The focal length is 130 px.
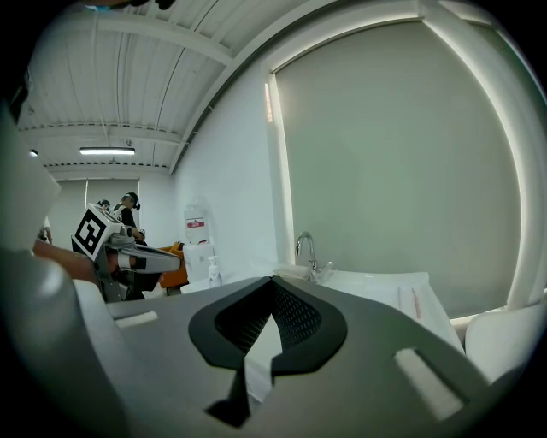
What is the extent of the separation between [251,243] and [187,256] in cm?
92.6

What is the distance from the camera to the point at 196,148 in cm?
179.7

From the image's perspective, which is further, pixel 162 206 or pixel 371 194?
pixel 162 206

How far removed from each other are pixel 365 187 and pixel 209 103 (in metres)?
2.149

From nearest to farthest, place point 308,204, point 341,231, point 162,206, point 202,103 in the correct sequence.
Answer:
1. point 341,231
2. point 308,204
3. point 202,103
4. point 162,206

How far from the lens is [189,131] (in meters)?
1.787

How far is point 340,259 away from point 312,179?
507 millimetres

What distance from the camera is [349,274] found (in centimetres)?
51.6

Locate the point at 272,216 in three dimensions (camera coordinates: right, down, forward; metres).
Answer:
(-0.018, 0.005, 0.779)

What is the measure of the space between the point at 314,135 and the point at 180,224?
3.210 metres

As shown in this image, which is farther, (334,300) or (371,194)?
(371,194)

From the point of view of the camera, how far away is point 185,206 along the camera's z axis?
1.349 metres

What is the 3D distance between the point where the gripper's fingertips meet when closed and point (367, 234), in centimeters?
67.7

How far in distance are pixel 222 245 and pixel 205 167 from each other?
101.1cm

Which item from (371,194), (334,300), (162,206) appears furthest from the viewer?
(162,206)

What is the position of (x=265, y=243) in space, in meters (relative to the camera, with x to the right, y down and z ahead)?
(-0.064, 0.184, 0.828)

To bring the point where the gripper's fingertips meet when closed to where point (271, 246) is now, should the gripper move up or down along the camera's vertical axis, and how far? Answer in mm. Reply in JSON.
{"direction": "down", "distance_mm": 145}

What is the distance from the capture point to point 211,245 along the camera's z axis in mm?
1387

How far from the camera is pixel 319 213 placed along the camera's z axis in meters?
0.750

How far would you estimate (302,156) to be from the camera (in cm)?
80.6

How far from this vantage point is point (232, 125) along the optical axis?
106.5 cm

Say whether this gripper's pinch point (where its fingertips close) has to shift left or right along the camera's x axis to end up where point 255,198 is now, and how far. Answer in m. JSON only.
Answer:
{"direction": "left", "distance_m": 0.123}

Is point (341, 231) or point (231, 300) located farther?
point (341, 231)

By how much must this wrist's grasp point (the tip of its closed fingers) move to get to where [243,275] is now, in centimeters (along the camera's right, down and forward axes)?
(-18.3, 30.9, 61.0)

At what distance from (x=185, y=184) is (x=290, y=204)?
2377mm

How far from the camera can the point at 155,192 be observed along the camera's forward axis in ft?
8.889

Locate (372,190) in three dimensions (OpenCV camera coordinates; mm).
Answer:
(489, -125, 557)
